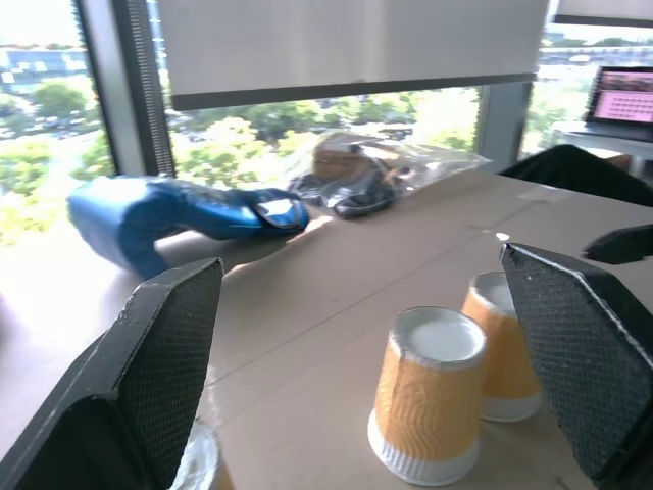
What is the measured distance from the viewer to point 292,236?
22.25 inches

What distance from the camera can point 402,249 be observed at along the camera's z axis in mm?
521

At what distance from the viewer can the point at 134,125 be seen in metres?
0.805

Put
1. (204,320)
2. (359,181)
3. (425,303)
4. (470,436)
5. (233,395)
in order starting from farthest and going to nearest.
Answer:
(359,181), (425,303), (233,395), (470,436), (204,320)

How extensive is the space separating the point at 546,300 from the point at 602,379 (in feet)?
0.065

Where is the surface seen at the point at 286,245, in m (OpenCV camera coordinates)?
(-0.053, -0.002, 0.542)

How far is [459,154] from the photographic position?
75.9 centimetres

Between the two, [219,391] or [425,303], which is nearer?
[219,391]

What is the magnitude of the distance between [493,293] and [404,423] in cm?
10.7

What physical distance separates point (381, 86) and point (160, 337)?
110.2 cm

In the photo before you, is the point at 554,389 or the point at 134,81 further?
the point at 134,81

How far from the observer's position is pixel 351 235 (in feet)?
1.860

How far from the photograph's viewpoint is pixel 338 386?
31.0 centimetres

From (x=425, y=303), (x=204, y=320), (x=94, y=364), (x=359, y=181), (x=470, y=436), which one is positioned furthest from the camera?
(x=359, y=181)

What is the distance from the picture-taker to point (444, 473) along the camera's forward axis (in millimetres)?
234

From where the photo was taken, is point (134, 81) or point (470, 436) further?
point (134, 81)

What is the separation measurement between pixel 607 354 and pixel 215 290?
0.260 ft

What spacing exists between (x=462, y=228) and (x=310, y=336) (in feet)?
1.029

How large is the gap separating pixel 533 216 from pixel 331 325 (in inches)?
15.82

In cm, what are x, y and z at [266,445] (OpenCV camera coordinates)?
(-3.9, 13.0, 26.1)

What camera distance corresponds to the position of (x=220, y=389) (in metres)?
0.311

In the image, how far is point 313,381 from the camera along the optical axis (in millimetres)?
317

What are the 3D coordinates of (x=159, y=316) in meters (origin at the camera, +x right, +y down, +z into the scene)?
(-0.029, 0.012, 0.069)
